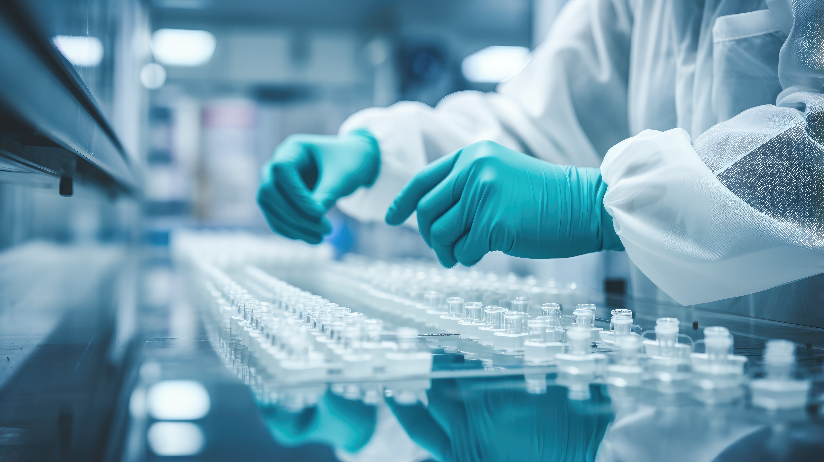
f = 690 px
Query: How wide is the teal nitrile glove near x=505, y=207, for grasping purposes?
[1] 15.7cm
[2] 29.1cm
[3] 8.5cm
[4] 4.6cm
Result: [3]
Query: What's the depth to the teal nitrile glove near x=505, y=207?
[1] 55.7cm
[2] 35.3cm
Result: [1]
